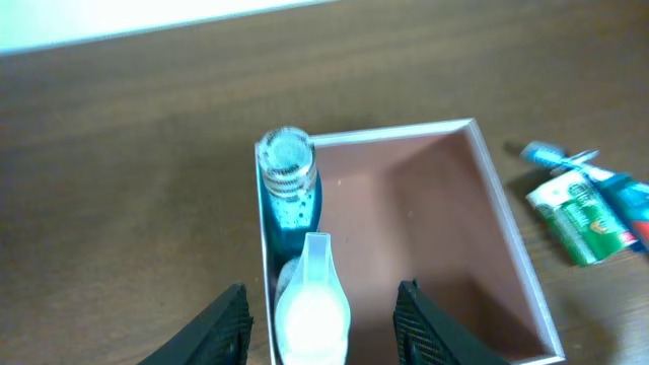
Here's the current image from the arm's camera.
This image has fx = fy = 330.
With x increasing toward the image's left edge, which of the green soap packet at pixel 593,234 or the blue-green Listerine mouthwash bottle at pixel 291,187 has the smaller x?
the green soap packet

If the image is cropped to the columns between its left edge and the green soap packet at pixel 593,234's center, is the blue-green Listerine mouthwash bottle at pixel 291,187's center inside the crop?
yes

A shout from the camera bounces off each object. Which of the green soap packet at pixel 593,234 or the blue-green Listerine mouthwash bottle at pixel 291,187 sends its echo back quicker?
the blue-green Listerine mouthwash bottle

If the two objects were slid sideways until they lined up along the camera's line of sight, which would be blocked from view, the green soap packet at pixel 593,234 or the blue-green Listerine mouthwash bottle at pixel 291,187?
the green soap packet

